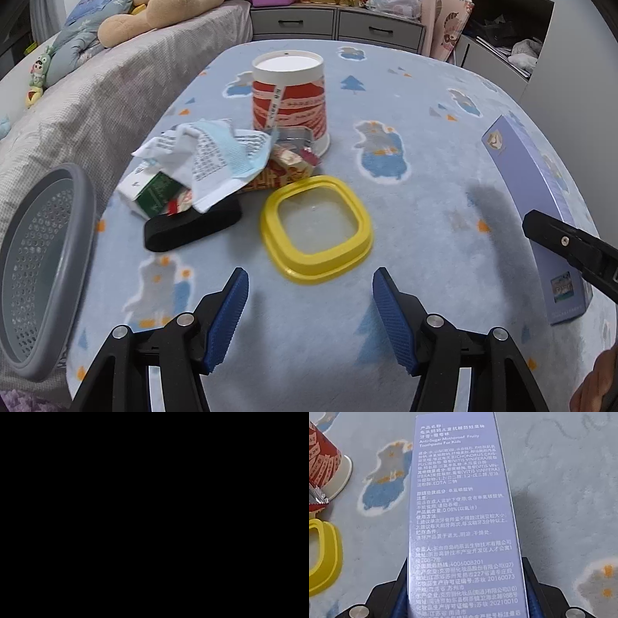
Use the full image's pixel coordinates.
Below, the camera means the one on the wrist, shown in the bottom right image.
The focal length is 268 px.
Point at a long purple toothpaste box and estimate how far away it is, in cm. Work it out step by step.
Pixel: (462, 535)
Edges: (407, 576), (522, 569)
Size in pixels = sqrt((522 - 407)^2 + (576 - 569)^2) = 115 px
Physical size: about 4.2 cm
Depth = focal length * physical size / size in pixels = 268 * 4.2 / 115 = 9.8 cm
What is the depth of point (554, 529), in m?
0.172
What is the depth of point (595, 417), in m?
0.222
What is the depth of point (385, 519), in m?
0.216
